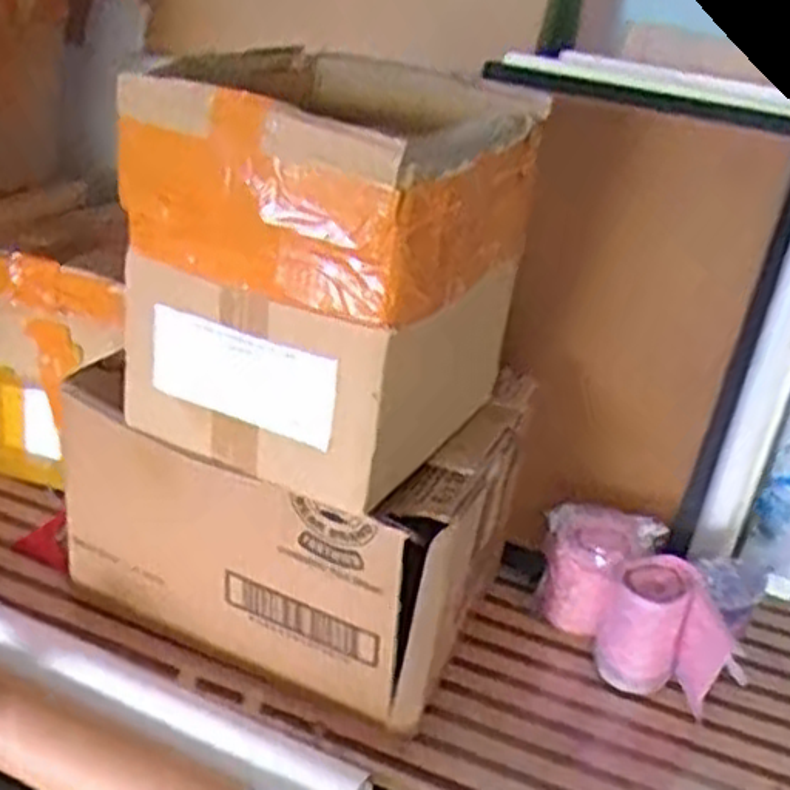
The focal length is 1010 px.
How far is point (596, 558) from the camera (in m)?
1.068
